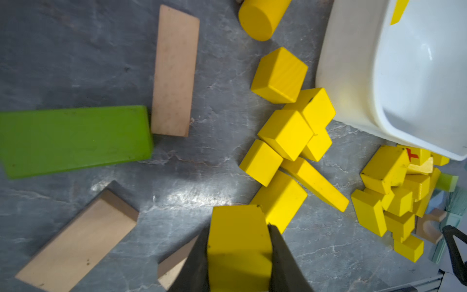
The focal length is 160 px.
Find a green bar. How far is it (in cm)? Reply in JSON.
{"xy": [73, 141], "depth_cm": 8.2}
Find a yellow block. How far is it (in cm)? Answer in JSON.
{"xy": [238, 250], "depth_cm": 6.8}
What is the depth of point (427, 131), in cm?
24.1
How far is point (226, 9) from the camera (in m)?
0.128
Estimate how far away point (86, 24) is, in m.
0.099
